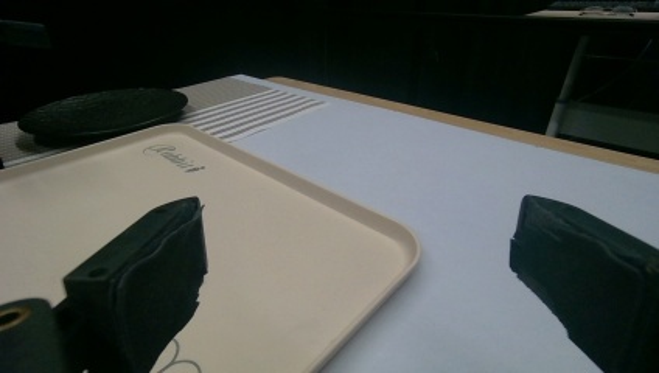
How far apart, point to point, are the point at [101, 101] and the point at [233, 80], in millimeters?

247 mm

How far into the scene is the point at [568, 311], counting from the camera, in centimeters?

7.3 cm

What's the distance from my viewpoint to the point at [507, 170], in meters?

0.361 m

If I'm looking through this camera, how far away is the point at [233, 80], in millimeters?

689 mm

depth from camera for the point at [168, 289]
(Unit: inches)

2.8 in

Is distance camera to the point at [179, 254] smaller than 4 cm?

No

